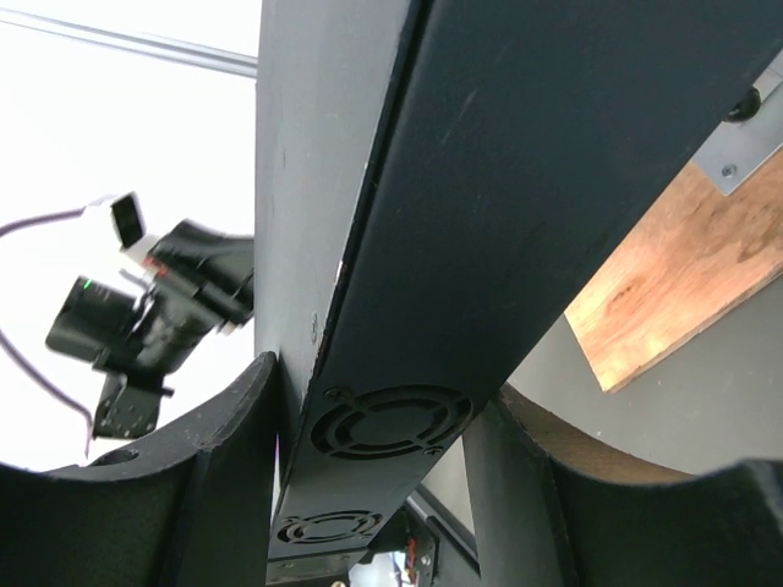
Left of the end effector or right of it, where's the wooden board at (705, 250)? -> right
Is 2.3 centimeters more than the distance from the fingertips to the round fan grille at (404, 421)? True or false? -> false
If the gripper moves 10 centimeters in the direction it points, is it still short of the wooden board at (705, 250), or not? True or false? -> true
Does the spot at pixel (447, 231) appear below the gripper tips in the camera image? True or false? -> false
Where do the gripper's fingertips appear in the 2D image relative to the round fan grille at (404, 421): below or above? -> above
